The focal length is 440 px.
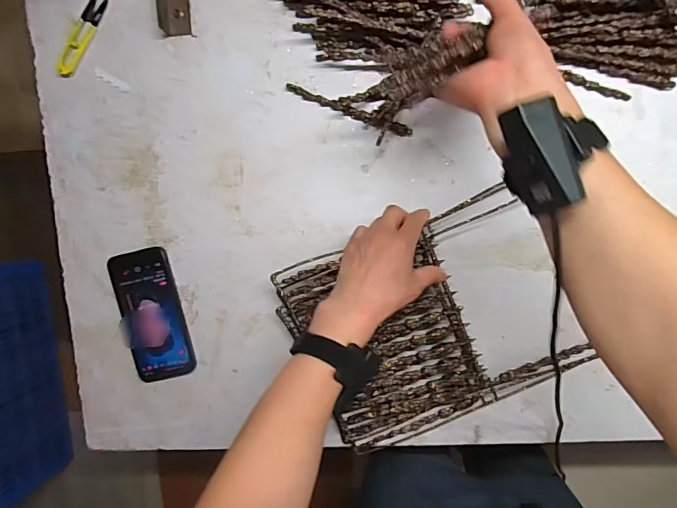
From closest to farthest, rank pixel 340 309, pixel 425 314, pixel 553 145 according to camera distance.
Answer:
pixel 553 145
pixel 340 309
pixel 425 314

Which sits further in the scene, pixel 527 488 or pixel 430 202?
pixel 527 488

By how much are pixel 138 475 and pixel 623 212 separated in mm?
1773

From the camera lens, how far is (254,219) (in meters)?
0.56

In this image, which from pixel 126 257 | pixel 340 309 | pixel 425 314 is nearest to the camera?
pixel 340 309

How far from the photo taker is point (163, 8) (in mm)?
529

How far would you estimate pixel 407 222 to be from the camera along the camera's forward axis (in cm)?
47.3

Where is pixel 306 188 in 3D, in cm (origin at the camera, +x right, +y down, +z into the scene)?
(-3.9, -8.1, 55.1)

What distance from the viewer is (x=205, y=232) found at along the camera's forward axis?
22.29 inches

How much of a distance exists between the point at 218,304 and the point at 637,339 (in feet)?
1.50

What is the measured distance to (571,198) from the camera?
26.2 cm

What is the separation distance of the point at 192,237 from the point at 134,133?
0.477ft

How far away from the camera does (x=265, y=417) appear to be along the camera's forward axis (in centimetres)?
35.2

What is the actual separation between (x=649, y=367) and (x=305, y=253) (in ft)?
1.25

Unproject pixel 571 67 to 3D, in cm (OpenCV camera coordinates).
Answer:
(26.1, -20.9, 49.1)

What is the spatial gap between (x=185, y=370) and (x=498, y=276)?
1.350ft

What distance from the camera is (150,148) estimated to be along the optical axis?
0.56 metres

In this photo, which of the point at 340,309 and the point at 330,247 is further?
the point at 330,247

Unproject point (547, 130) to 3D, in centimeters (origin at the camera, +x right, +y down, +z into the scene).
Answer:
(12.4, -7.4, 26.1)

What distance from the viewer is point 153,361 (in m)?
0.58

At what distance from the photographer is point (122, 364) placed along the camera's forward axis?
1.947ft

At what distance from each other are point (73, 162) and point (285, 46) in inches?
12.03

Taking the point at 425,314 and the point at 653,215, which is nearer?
the point at 653,215
